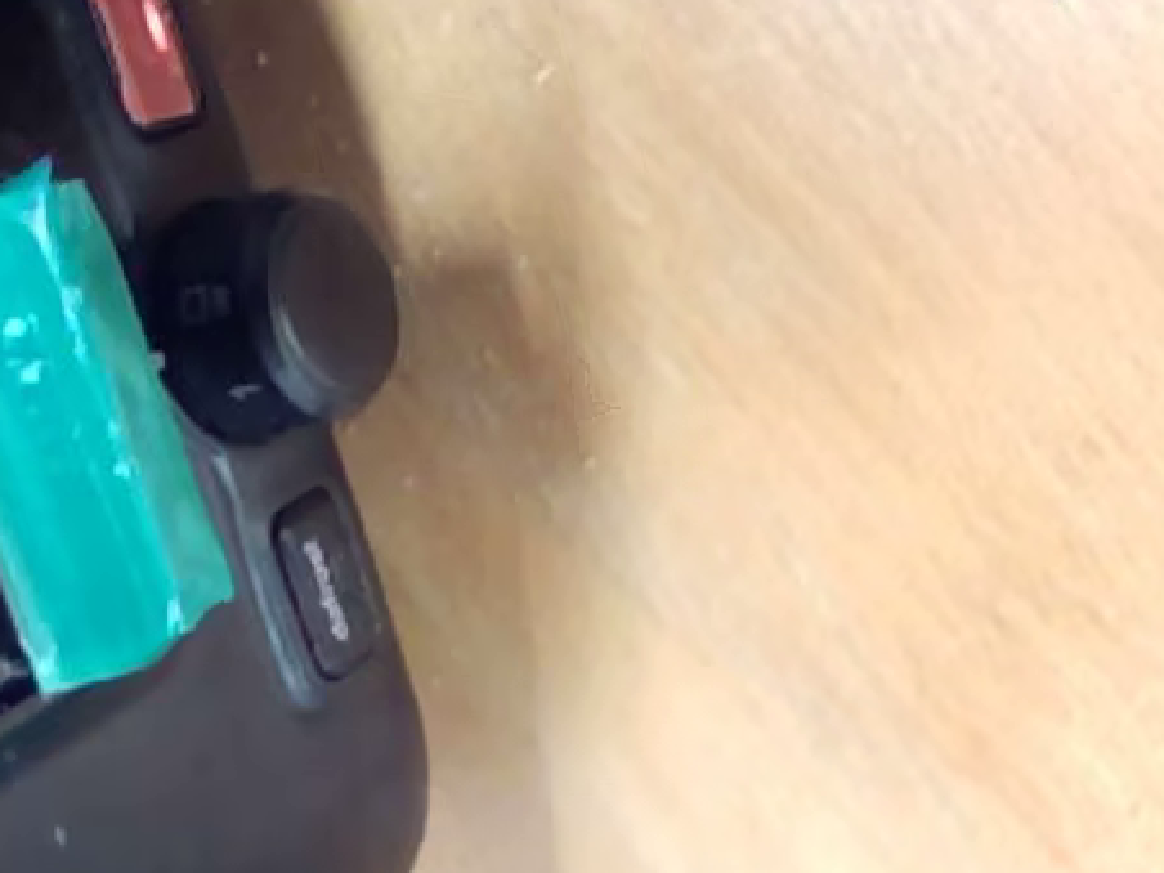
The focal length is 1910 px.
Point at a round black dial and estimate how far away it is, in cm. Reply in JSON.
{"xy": [279, 315], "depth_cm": 27.5}
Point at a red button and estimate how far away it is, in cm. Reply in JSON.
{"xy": [142, 32], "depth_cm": 28.3}
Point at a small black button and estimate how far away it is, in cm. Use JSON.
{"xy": [333, 588], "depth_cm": 31.3}
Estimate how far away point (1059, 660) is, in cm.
29.8
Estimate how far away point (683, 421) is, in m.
0.316
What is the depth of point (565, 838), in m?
0.369
